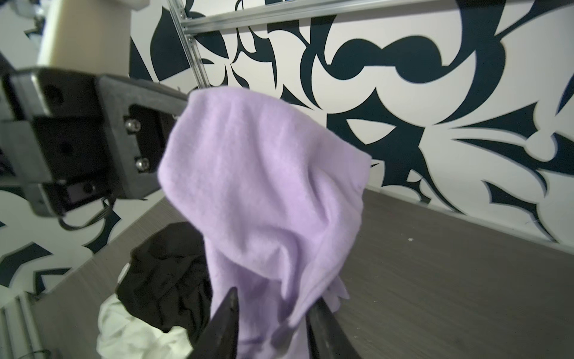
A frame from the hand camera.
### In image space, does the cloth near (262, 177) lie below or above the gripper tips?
In the picture, the cloth near (262, 177) is above the gripper tips.

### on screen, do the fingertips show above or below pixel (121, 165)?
The fingertips appear below pixel (121, 165) in the shot.

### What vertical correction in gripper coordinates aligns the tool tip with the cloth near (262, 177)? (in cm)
It's 4.8 centimetres up.

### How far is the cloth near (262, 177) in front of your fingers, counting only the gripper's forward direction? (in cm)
2.0 centimetres more.

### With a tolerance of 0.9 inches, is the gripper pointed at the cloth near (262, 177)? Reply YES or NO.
NO

